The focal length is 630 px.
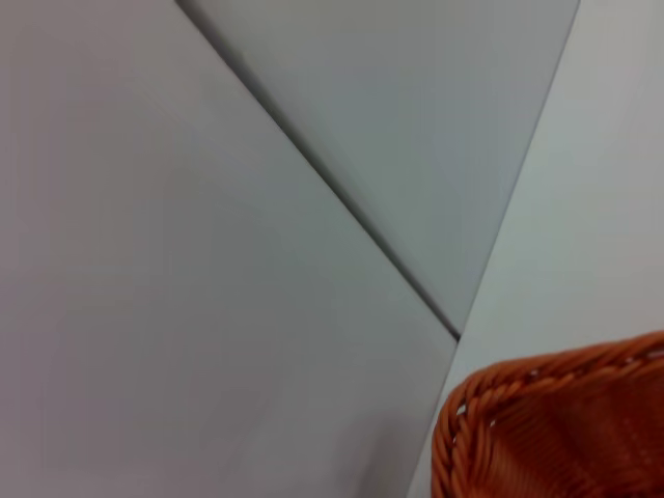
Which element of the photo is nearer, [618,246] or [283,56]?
[283,56]

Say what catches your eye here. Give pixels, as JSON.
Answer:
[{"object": "orange basket", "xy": [550, 436]}]

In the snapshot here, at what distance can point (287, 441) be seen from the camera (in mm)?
234

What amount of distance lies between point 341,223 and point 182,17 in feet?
0.332

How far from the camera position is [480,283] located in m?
0.368

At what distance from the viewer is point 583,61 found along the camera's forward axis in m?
0.415

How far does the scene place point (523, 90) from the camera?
1.253 feet

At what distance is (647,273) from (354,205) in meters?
0.178

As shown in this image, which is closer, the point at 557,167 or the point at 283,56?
the point at 283,56

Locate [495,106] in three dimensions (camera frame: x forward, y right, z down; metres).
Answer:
(0.349, 0.093, -0.080)

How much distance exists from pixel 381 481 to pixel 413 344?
6.6 centimetres

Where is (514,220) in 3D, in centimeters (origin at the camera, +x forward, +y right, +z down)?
(38.1, 11.3, -1.9)

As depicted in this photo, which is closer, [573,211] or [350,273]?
[350,273]

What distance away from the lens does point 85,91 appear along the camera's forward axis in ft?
0.477

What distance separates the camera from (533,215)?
0.376 m

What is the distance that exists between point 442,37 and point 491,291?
0.487ft

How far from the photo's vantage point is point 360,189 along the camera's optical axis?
0.248 meters

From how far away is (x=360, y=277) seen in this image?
0.851ft
